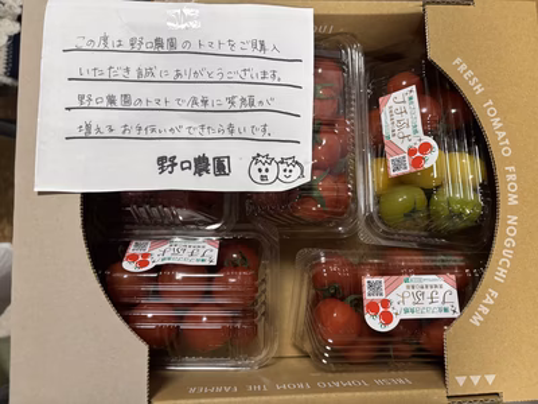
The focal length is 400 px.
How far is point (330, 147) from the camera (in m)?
0.276
